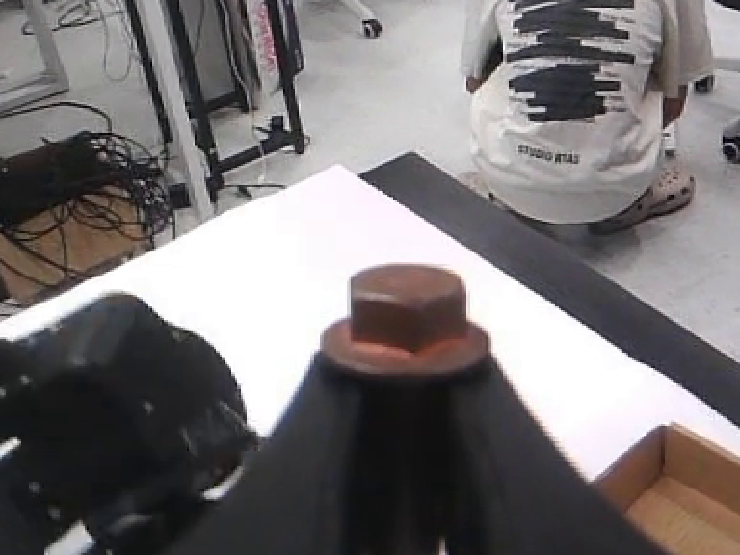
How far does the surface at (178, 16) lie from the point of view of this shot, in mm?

2234

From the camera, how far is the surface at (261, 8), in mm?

2598

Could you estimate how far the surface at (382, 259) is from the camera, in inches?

34.6

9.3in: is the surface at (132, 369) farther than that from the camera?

yep

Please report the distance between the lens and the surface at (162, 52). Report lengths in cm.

202.1

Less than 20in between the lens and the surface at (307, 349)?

nope

